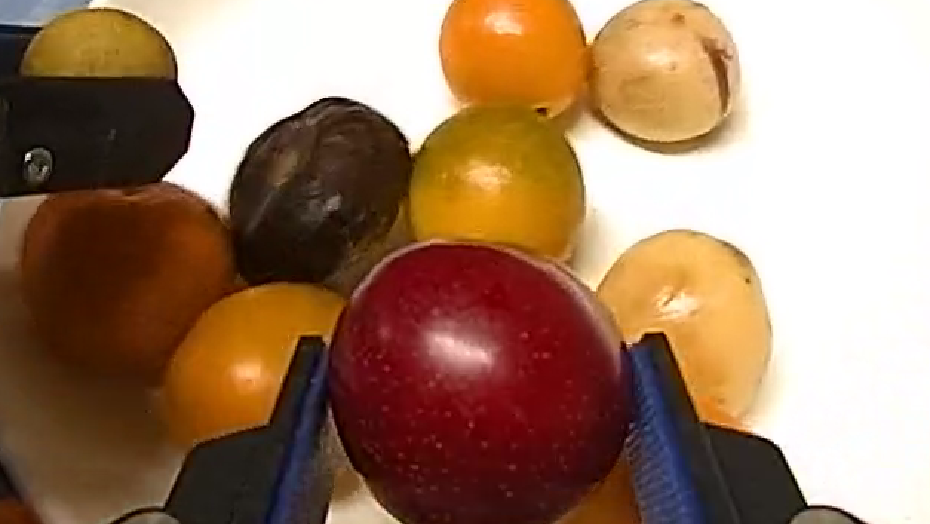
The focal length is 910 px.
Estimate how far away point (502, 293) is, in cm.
10.4
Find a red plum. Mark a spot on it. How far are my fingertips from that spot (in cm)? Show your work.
Where the fingertips would meet: pixel (496, 382), depth ≈ 12.9 cm
Red plum: pixel (478, 392), depth ≈ 9.7 cm
Forward = object depth - fingertip depth = 9.7 - 12.9 = -3.2 cm
Right of the fingertips ≈ -0.2 cm
Down from the fingertips ≈ -0.8 cm
Distance = √(forward² + right² + down²) = √((-3.2)² + (-0.2)² + (-0.8)²) = 3.3 cm
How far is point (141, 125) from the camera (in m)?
0.138
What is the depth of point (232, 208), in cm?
18.0
